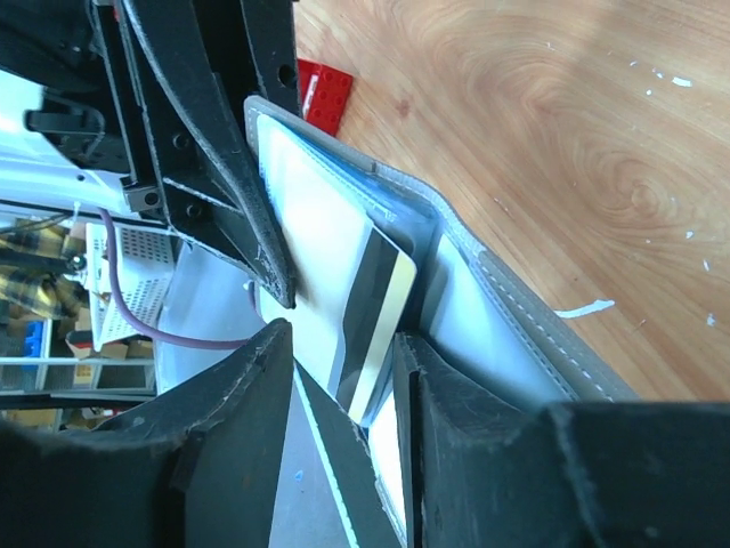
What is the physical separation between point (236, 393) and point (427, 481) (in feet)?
0.124

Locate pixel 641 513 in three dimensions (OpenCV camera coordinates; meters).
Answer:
(0.017, 0.015, 0.030)

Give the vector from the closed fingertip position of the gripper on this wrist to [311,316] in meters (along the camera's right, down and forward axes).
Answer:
(-0.011, -0.003, 0.013)

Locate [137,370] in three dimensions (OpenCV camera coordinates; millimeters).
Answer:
(-2129, 901, 4546)

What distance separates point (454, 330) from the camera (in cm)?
11.7

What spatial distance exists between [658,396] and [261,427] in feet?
0.563

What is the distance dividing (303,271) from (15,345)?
4993 mm

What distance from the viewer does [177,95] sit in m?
0.163

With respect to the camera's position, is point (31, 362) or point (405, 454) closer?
point (405, 454)

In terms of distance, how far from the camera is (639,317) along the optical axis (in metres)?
0.210

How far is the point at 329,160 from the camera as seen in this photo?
134mm

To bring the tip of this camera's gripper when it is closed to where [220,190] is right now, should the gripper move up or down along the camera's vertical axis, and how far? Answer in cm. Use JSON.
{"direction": "up", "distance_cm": 4.9}

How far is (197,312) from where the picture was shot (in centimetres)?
75.1

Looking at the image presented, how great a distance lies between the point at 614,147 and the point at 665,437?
0.228m

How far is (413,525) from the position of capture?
99mm

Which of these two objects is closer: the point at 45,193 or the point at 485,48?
the point at 485,48

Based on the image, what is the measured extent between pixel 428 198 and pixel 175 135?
11.6 cm

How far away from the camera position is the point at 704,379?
18.7cm

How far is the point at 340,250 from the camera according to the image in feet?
0.452

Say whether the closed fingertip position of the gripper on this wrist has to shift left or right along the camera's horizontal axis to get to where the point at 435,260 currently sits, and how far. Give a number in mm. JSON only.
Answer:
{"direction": "right", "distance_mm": 24}

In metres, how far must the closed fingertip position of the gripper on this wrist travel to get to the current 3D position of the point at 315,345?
0.022

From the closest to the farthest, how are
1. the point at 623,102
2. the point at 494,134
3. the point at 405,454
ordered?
1. the point at 405,454
2. the point at 623,102
3. the point at 494,134

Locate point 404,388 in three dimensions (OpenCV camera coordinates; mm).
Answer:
(9, 26, 112)

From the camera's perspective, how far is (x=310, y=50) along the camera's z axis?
0.519m

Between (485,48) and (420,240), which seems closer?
(420,240)

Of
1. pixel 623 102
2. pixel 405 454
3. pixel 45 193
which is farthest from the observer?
pixel 45 193

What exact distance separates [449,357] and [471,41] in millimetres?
263
